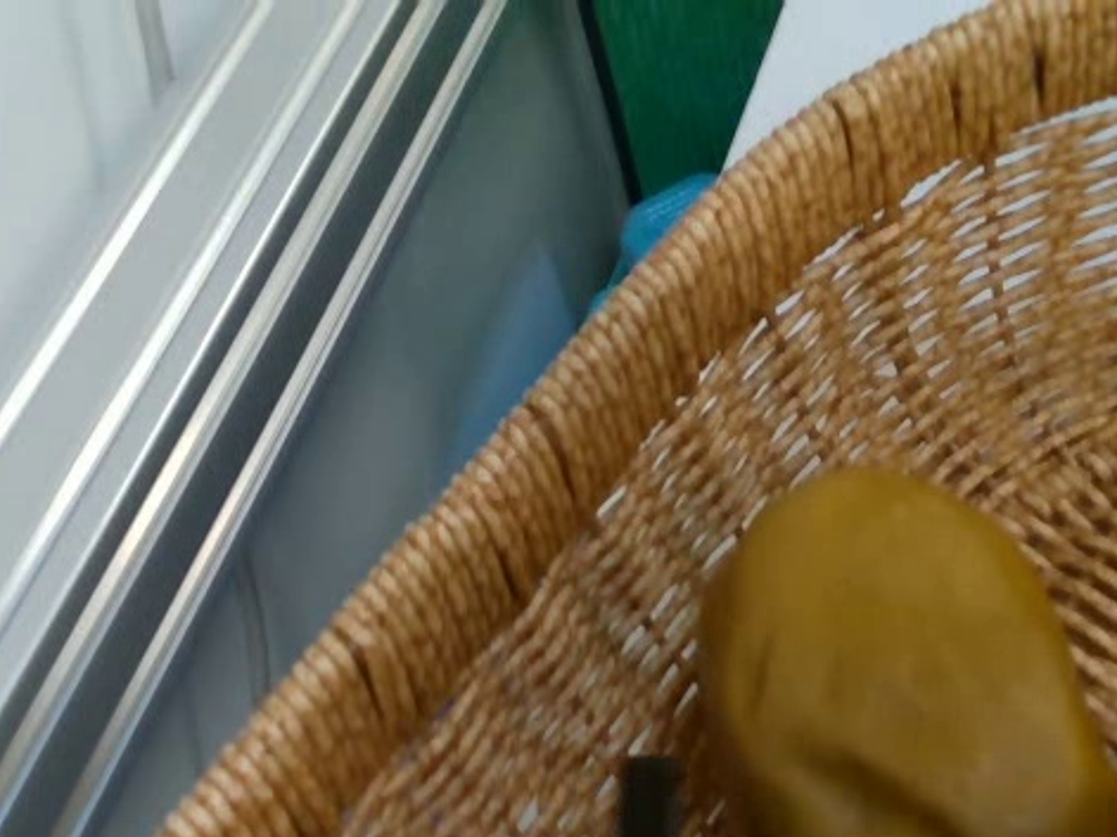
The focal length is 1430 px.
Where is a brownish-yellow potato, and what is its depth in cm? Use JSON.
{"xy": [928, 804], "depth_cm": 18.3}
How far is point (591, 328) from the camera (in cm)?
21.4
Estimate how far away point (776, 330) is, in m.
0.239
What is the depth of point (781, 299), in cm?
23.8
